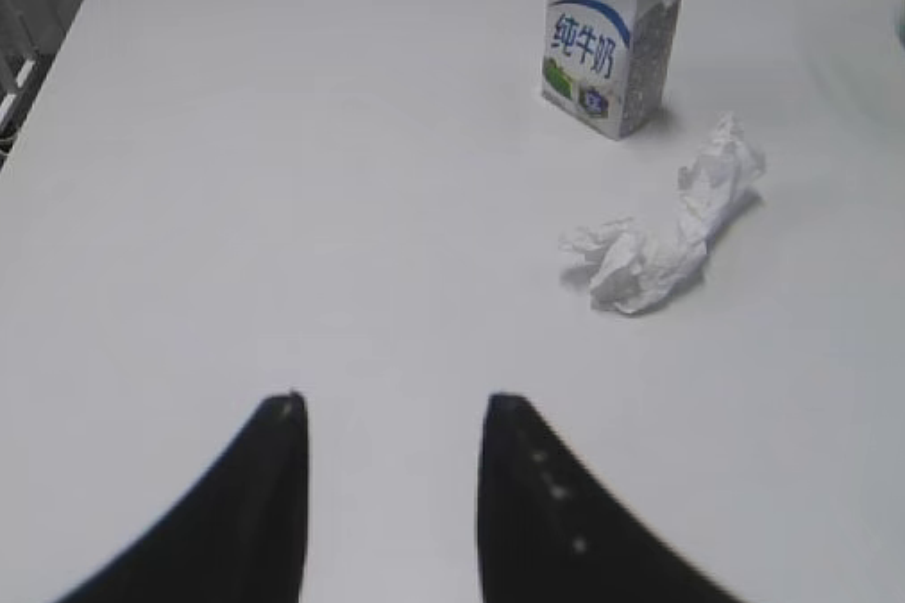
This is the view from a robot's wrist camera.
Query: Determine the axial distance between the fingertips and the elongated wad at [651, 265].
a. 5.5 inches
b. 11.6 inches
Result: b
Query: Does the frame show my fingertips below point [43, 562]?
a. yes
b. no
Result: b
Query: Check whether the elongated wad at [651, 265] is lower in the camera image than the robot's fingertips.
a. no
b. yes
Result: a
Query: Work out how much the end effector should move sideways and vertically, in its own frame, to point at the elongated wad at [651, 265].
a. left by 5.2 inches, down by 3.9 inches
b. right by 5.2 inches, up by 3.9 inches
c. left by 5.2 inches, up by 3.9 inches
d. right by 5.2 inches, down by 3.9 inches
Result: d
